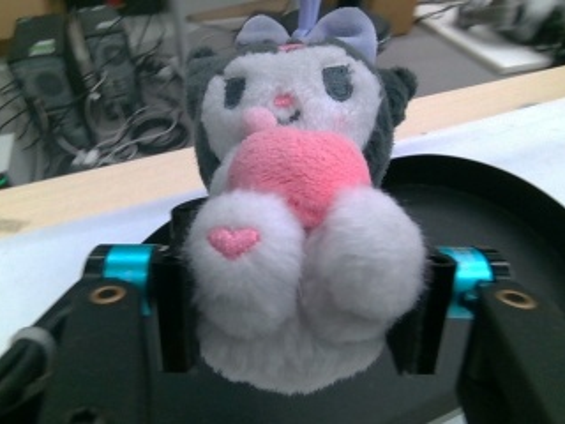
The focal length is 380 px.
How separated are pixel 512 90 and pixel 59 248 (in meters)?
0.511

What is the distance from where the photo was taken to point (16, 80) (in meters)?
1.132

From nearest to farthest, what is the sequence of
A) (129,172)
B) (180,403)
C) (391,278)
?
(391,278)
(180,403)
(129,172)

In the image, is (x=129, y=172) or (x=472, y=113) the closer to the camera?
(x=129, y=172)

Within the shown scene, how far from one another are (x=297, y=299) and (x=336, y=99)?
0.143 feet

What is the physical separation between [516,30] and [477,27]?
0.754 feet

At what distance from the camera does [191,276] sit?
0.233 feet

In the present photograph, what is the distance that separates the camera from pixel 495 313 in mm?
65

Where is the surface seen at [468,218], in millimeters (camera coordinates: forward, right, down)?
(292, 135, 4)

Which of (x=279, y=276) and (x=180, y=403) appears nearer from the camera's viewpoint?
(x=279, y=276)

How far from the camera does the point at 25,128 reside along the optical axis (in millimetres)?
1462

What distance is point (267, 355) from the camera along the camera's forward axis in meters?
0.071

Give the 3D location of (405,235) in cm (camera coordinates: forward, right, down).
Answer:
(6.7, 2.1, 0.4)

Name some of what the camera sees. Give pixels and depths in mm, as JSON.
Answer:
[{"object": "plush toy", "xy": [299, 177], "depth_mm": 70}, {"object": "black tray", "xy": [546, 221], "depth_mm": 271}]

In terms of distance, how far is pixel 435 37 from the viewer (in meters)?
2.252

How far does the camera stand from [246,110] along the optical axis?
0.274 feet

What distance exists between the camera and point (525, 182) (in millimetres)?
277

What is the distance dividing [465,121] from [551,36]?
2.167 m
